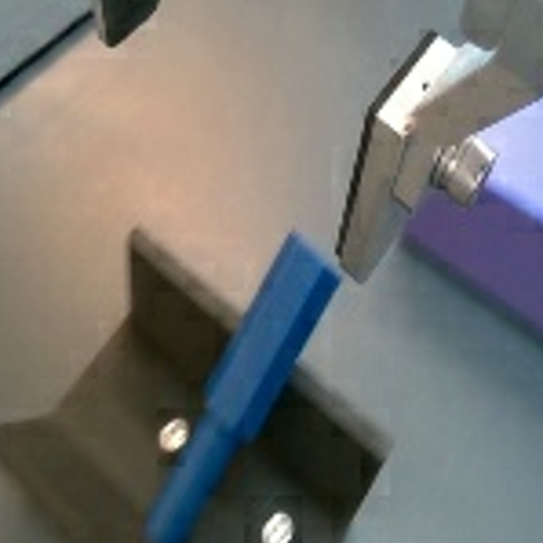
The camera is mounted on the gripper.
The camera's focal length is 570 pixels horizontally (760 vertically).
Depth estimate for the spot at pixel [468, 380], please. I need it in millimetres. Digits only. 288
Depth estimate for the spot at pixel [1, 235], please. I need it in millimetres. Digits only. 279
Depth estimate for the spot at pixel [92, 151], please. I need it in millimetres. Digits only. 318
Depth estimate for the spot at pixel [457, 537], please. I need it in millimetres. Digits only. 250
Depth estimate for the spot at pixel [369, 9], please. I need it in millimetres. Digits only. 433
